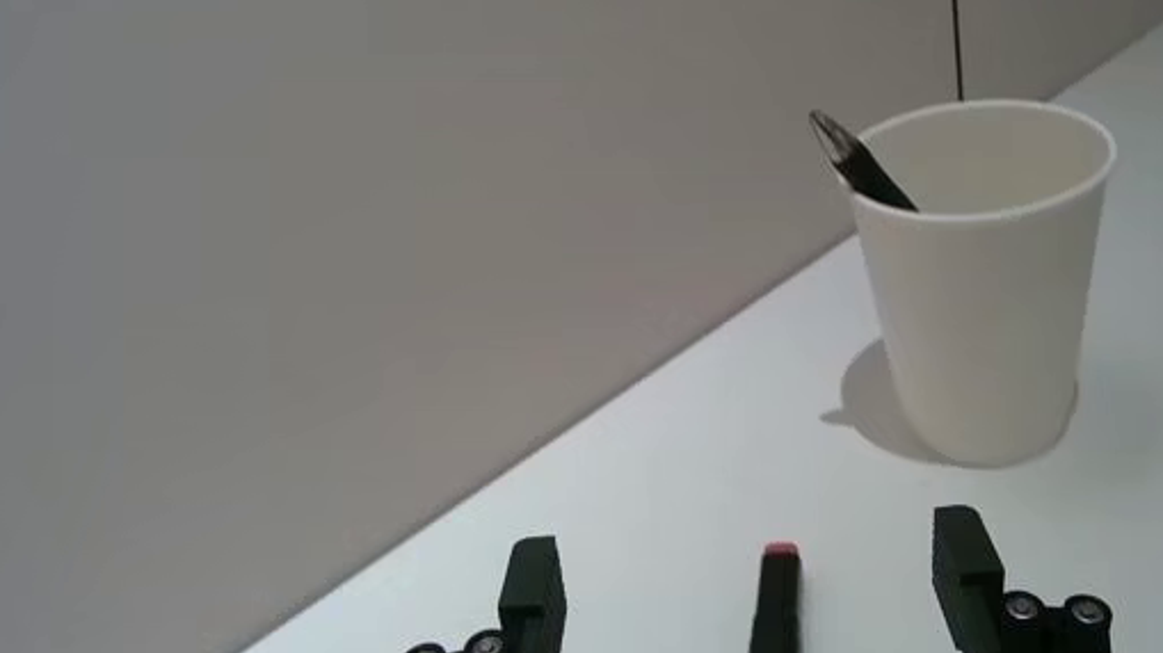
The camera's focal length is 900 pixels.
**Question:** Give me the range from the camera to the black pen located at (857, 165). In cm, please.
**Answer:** 28.3

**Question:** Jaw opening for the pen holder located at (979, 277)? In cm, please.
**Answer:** 7.0

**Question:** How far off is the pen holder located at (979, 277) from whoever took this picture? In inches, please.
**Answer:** 10.8

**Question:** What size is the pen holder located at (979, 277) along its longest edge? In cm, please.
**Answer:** 13.0

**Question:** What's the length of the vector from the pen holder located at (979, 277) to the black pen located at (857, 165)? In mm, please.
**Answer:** 51

